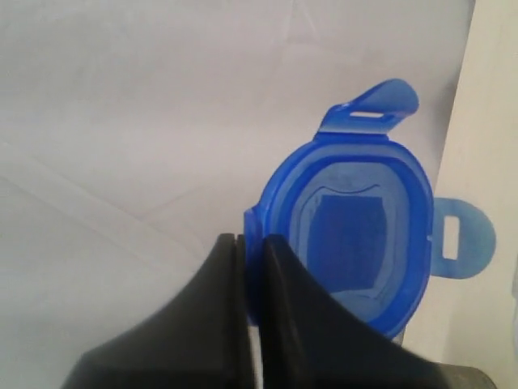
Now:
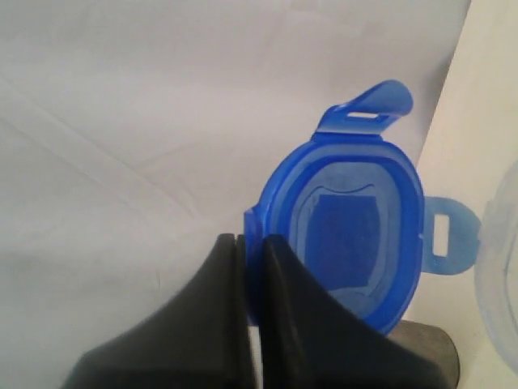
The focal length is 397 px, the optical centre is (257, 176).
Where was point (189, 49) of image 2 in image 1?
[188, 92]
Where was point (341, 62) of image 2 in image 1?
[344, 92]
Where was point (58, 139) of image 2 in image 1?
[61, 194]
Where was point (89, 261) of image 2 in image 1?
[98, 317]
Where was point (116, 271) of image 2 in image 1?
[127, 326]
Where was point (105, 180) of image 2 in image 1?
[110, 231]
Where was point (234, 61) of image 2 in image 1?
[234, 101]
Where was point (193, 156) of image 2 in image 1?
[198, 199]
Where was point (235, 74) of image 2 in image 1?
[236, 113]
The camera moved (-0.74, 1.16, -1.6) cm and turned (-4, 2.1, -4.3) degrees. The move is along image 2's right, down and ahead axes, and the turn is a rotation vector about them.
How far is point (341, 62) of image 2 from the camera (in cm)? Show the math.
Same point in image 1: (344, 92)
Lens distortion: small
Corrected for the turn = (344, 92) rotated by (4, -2.1, 4.3) degrees = (337, 70)
Parallax in y = 70 − 62 = 8 px, too small to triangulate
Depth by eye ≈ 42.6 cm
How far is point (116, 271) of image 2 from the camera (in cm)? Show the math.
Same point in image 1: (127, 326)
Lens distortion: small
Corrected for the turn = (127, 326) rotated by (4, -2.1, 4.3) degrees = (104, 286)
Parallax in y = 286 − 271 = 15 px
Pixels from centre = 286 − 176 = 110 px
Depth = (focal length × move down − pixels from centre × move ahead) ÷ parallax = (397 × 1.16 − 110 × (-1.6)) ÷ 15 = (460.52 − (-176)) ÷ 15 = 636.52 ÷ 15 = 42.4 cm
